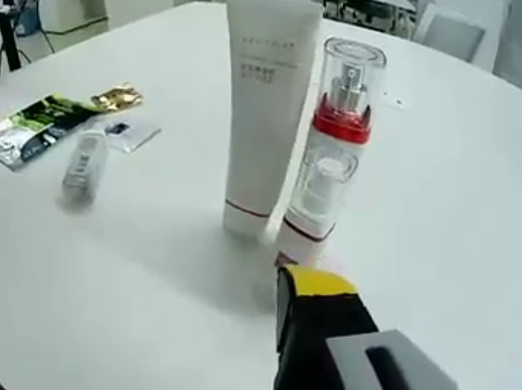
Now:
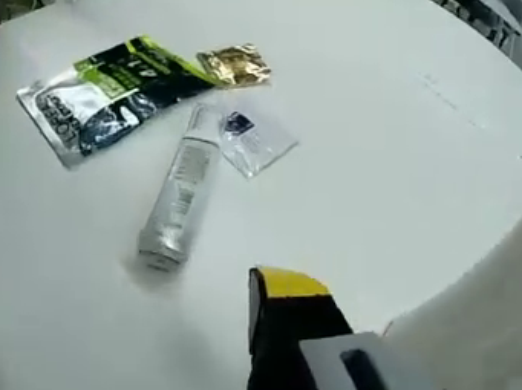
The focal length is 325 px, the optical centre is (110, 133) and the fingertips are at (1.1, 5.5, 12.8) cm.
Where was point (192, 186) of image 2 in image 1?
[87, 153]
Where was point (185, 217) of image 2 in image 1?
[86, 168]
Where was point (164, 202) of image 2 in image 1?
[72, 165]
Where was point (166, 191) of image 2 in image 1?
[73, 160]
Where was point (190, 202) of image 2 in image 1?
[88, 160]
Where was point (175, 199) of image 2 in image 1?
[78, 160]
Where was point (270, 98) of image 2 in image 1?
[141, 111]
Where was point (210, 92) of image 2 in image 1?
[99, 115]
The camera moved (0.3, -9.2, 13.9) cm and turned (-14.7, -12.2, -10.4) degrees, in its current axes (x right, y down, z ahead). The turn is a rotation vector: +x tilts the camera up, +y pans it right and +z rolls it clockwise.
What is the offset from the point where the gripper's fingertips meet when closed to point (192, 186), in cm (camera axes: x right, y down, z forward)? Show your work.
Same point in image 1: (87, 153)
Lens distortion: small
With the camera's turn undone = (87, 153) rotated by (14.7, 12.2, 10.4) degrees = (161, 71)
Shift in y = 71 - 186 = -115 px
Pixels from centre = 71 - 133 = -62 px
Depth = (focal length * move down - pixels from centre * move ahead) / shift = (325 * (-9.2) - (-62) * 13.9) / (-115) = (-2990 - (-861.8)) / (-115) = -2128.2 / (-115) = 18.5 cm
Right of the camera ≈ 4.8 cm
Down from the camera ≈ 3.1 cm
Offset = (right, down, depth) - fingertips = (4.8, 3.1, 18.5) - (1.1, 5.5, 12.8) = (3.7, -2.4, 5.7) cm
If I closed now, would that point be between the fingertips? no
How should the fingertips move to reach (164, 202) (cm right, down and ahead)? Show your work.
Same point in image 1: (72, 165)
Lens distortion: small
With the camera's turn undone = (72, 165) rotated by (14.7, 12.2, 10.4) degrees = (144, 80)
Shift in y = 80 - 202 = -122 px
Pixels from centre = 80 - 133 = -53 px
Depth = (focal length * move down - pixels from centre * move ahead) / shift = (325 * (-9.2) - (-53) * 13.9) / (-122) = (-2990 - (-736.7)) / (-122) = -2253.3 / (-122) = 18.5 cm
Right of the camera ≈ 3.2 cm
Down from the camera ≈ 4.0 cm
Offset = (right, down, depth) - fingertips = (3.2, 4.0, 18.5) - (1.1, 5.5, 12.8) = (2.1, -1.5, 5.7) cm
If I closed now, would that point be between the fingertips? no
